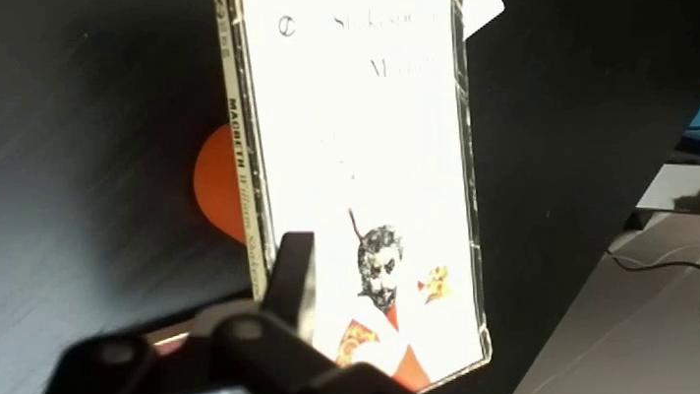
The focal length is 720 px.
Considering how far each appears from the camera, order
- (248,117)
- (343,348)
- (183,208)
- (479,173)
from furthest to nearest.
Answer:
(479,173)
(183,208)
(343,348)
(248,117)

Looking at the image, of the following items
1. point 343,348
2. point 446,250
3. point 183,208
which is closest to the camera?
point 343,348

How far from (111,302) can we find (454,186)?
162 mm

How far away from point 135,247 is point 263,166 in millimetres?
109

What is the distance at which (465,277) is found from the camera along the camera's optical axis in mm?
320

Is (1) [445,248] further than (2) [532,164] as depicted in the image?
No

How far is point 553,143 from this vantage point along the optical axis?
51.6cm

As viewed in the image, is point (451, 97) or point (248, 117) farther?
point (451, 97)

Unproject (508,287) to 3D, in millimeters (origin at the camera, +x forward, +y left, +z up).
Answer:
(497, -110, -62)

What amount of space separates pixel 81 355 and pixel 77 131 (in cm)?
22.5

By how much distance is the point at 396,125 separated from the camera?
0.947 ft

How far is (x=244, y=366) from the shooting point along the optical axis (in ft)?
0.350

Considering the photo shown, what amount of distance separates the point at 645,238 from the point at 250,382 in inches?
51.03

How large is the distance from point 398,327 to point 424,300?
0.017 meters

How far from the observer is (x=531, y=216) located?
50.6cm

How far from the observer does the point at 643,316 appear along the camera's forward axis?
1.139 m

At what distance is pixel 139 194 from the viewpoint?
1.089 ft

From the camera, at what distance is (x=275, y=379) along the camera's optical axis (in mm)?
101

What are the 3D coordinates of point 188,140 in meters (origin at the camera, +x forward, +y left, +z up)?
(0.344, 0.076, 0.027)

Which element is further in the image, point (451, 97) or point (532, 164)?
point (532, 164)

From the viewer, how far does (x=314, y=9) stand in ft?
0.854

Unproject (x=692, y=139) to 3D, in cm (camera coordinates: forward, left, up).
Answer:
(86.2, -41.7, 7.0)

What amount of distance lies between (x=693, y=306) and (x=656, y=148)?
64.0cm
